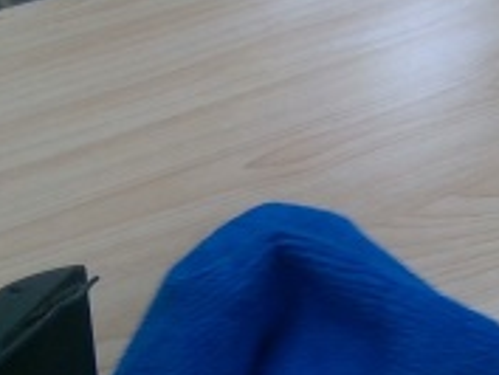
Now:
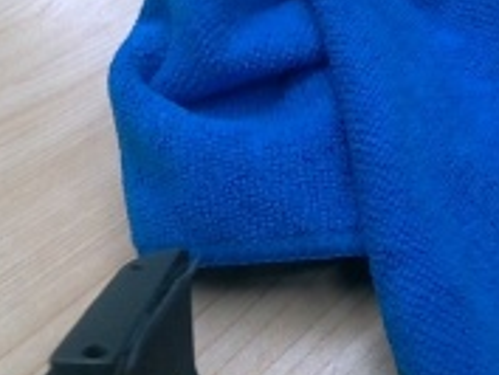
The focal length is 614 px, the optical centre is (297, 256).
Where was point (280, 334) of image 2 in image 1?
out of view
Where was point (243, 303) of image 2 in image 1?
out of view
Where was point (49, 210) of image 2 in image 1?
out of view
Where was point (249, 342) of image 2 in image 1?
out of view
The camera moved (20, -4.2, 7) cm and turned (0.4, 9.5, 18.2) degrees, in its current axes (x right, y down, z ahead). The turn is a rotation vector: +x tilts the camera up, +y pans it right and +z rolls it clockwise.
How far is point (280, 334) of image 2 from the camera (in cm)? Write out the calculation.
Same point in image 1: out of view, so can't triangulate
Estimated depth ~ 16.0 cm
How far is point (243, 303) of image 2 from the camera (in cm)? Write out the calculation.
Same point in image 1: out of view, so can't triangulate
Estimated depth ~ 16.6 cm
